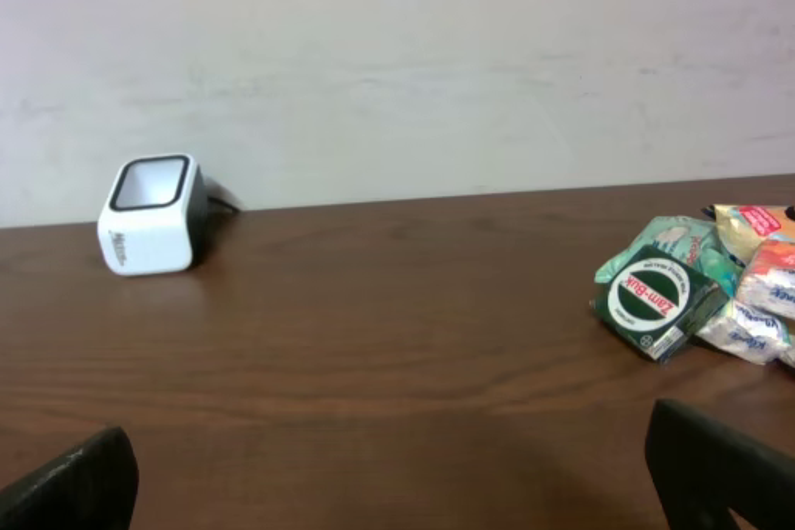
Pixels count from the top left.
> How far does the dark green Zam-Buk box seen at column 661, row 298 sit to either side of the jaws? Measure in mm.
191 mm to the right.
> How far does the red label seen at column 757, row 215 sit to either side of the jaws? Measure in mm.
286 mm to the right.
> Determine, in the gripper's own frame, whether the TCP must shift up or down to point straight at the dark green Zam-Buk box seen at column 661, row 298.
Down.
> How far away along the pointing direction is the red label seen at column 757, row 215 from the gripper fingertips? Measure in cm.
29.2 cm.
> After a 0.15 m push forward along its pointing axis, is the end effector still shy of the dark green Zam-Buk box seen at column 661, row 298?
Yes.
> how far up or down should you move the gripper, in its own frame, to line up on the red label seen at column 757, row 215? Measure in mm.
43 mm down.
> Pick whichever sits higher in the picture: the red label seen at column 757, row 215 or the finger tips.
The red label seen at column 757, row 215.
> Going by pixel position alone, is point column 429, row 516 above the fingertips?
No.
